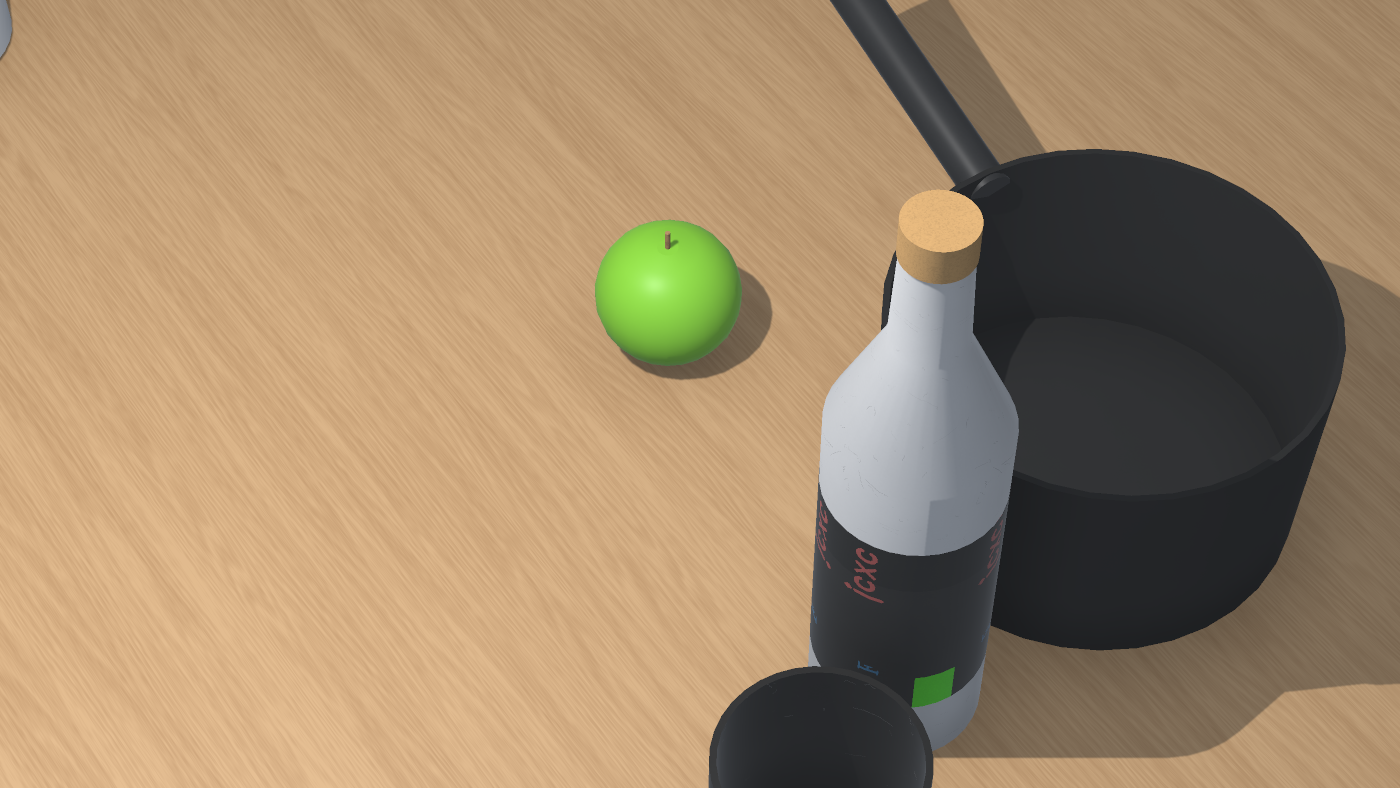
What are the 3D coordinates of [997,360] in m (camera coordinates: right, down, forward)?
(0.143, -0.016, 1.310)

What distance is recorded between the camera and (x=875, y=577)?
1.077 meters

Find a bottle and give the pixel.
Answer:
(916,482)

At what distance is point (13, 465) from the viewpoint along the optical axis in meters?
1.275

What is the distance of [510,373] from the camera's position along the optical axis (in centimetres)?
131.0

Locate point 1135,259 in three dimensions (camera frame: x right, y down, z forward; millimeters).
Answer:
(206, -64, 1290)

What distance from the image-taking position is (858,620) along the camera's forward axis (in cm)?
110.5

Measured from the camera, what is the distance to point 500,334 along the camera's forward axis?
1325 millimetres

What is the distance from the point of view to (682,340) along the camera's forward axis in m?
1.274

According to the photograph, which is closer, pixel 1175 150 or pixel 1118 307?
pixel 1118 307

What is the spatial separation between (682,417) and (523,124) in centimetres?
21.0

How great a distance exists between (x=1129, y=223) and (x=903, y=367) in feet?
0.990

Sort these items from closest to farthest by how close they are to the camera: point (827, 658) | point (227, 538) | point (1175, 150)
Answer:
point (827, 658)
point (227, 538)
point (1175, 150)

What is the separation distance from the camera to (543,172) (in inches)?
54.83

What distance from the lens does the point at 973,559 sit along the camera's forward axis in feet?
3.523

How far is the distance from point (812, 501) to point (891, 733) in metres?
0.180

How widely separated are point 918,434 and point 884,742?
161 millimetres

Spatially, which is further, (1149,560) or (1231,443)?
(1231,443)
